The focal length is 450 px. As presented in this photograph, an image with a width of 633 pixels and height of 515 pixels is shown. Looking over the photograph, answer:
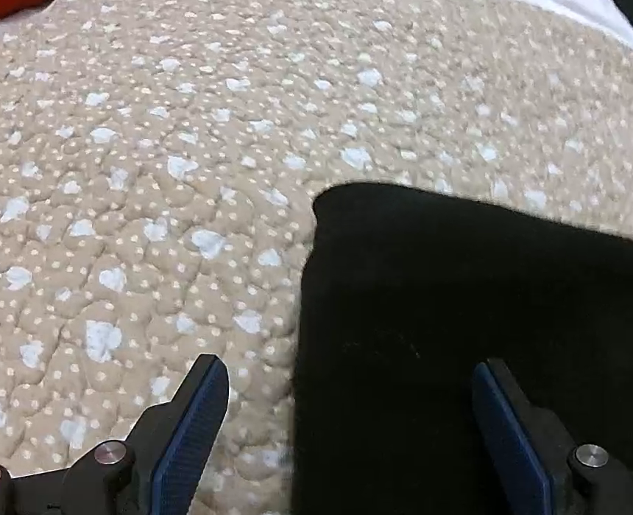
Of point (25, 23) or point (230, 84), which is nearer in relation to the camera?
point (230, 84)

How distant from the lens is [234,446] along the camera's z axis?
0.15 metres

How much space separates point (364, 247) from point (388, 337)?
0.106ft

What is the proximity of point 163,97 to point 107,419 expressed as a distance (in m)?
0.20

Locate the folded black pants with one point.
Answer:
[516,360]

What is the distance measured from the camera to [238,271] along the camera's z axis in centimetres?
18.9

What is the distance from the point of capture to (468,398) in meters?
0.12

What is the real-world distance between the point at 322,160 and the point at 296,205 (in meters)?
0.04

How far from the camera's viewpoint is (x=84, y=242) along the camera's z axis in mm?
188

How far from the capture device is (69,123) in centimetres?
23.2

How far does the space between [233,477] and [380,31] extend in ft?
1.15

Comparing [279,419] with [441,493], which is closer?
[441,493]

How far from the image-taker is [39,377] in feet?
0.49

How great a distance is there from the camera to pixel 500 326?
135mm

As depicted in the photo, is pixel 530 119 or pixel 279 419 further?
pixel 530 119

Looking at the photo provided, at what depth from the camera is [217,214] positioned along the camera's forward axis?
205 mm

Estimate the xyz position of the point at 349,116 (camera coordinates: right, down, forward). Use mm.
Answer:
(20, -87, 271)

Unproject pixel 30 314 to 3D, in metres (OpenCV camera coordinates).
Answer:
(-0.121, 0.024, 0.164)
